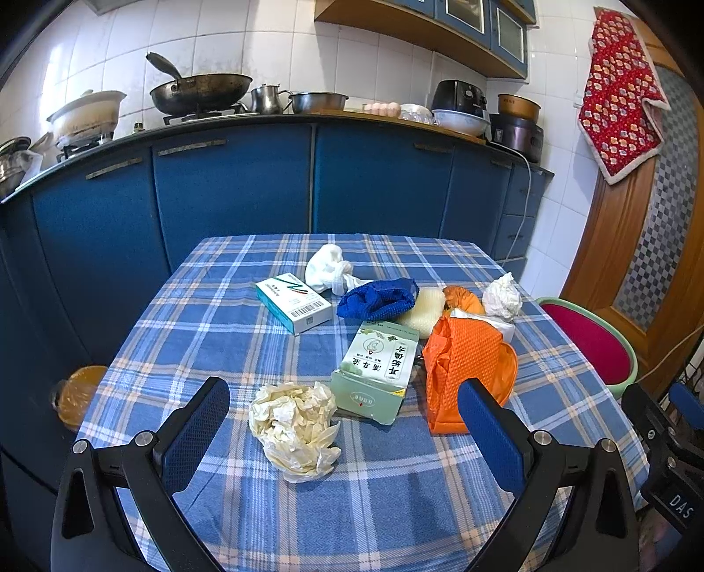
> Give me the range from the camera to the checked tablecloth seen at (387, 493).
0.146 m
> What's farther from the viewpoint: the spot at (328, 166) or the spot at (279, 501)?
the spot at (328, 166)
> What is the depth value of the spot at (326, 529)?
0.124 m
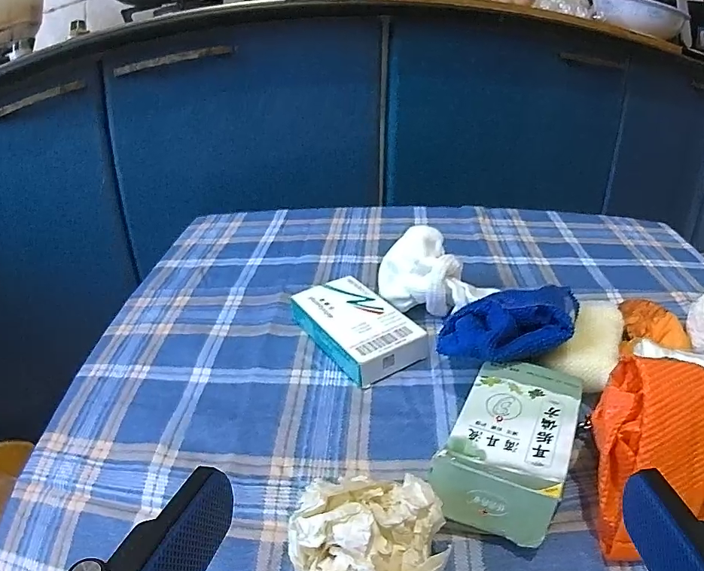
> Give me the range from the camera to the green carton seen at (507, 455).
0.185 m
> What's farther from the viewpoint: the checked table seen at (232, 350) or the spot at (516, 275)?
the spot at (516, 275)
> What is the depth value of the spot at (406, 37)?
0.579 m
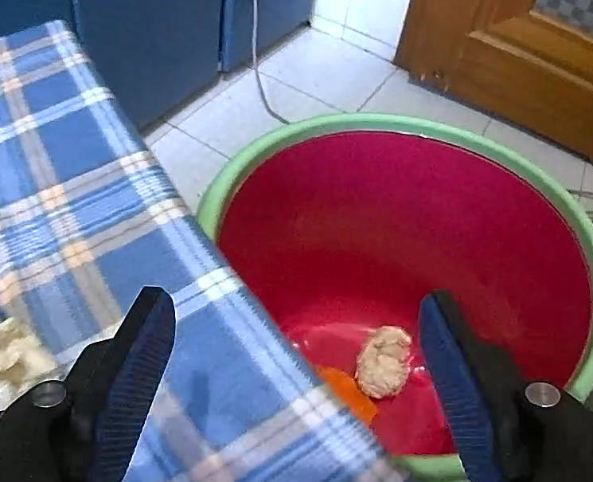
> Give me the range from the camera to the spot at (329, 349).
0.464 m
> What's farther from the viewpoint: the spot at (100, 107) or the spot at (326, 402)?
the spot at (100, 107)
> What is the depth value of the spot at (387, 51)?
1.293 m
